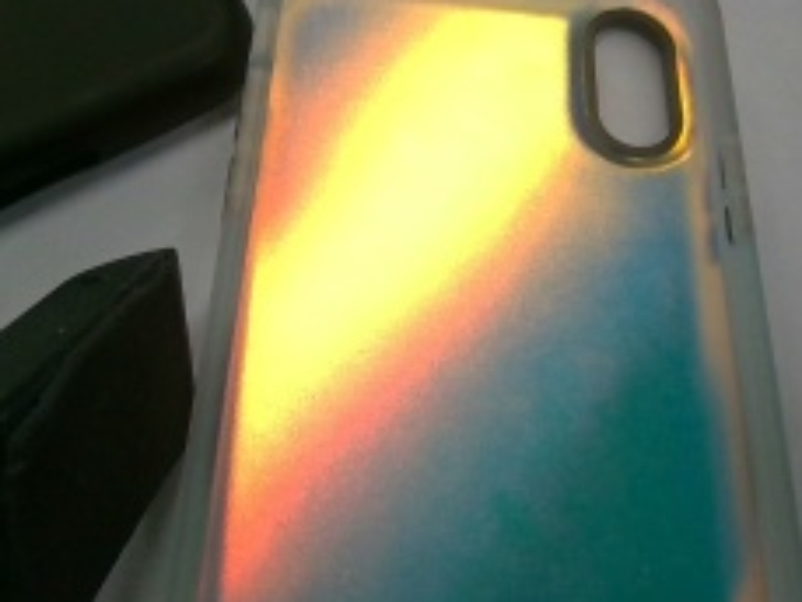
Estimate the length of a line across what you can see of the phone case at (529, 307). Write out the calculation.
Real size ≈ 7.9 cm
Opposite edges: (214, 305), (760, 309)
Size in the image = √((760 - 214)² + (309 - 305)²) = 546 px
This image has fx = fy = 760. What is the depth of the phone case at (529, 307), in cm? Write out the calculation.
Distance = focal length × real size / size in the image = 760 × 7.9 / 546 = 11.0 cm
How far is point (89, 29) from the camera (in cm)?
10.7
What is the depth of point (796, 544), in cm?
10.0
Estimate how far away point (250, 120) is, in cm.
11.5
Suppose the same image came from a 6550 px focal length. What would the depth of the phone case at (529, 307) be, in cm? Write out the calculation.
Distance = focal length × real size / size in the image = 6550 × 7.9 / 546 = 94.8 cm
